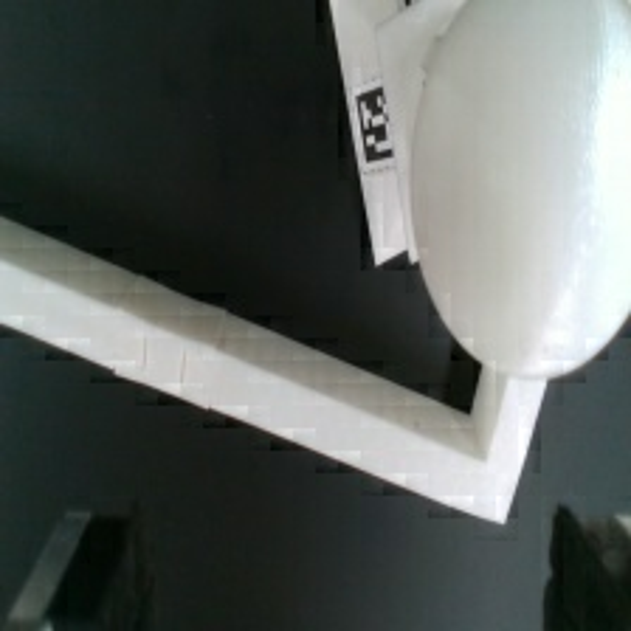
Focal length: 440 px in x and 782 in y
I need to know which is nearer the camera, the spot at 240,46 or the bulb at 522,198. The bulb at 522,198 is closer.
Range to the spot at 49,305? About 231 mm from the camera.
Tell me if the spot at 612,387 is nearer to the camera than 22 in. yes
